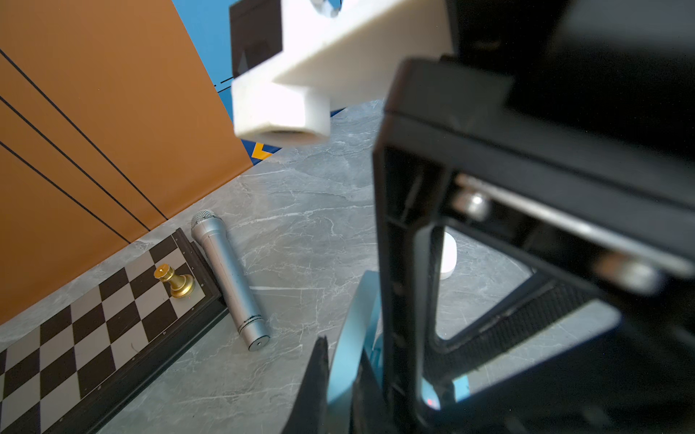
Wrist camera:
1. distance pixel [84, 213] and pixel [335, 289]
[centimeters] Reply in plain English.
The 3D distance between pixel [84, 213] and pixel [335, 289] comes to 43.3 centimeters.
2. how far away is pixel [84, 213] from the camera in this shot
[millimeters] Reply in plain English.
Pixel [84, 213] appears at a camera distance of 402 millimeters.
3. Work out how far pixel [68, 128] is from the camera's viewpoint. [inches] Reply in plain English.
The estimated depth of pixel [68, 128] from the camera is 13.7 inches.
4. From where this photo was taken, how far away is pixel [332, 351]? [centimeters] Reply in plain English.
The z-distance from the camera to pixel [332, 351] is 27.8 centimeters.
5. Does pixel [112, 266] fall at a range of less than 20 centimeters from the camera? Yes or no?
no
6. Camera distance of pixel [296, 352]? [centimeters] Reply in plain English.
Pixel [296, 352] is at a depth of 28.4 centimeters.
